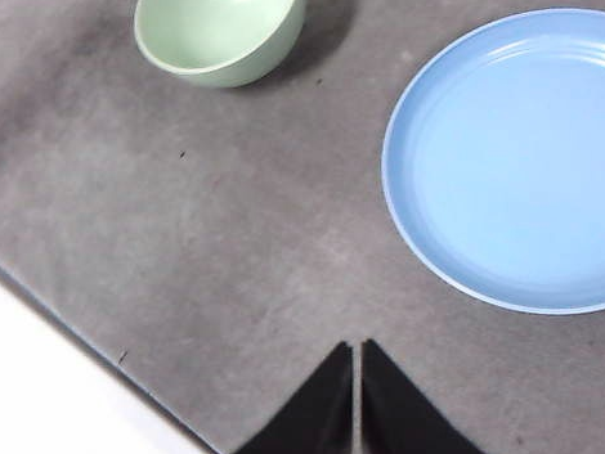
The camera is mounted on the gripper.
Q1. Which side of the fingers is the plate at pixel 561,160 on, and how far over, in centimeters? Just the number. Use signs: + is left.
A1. -13.0

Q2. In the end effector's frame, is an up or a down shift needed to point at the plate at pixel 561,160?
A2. down

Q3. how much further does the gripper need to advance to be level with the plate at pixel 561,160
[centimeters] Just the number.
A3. 25.0

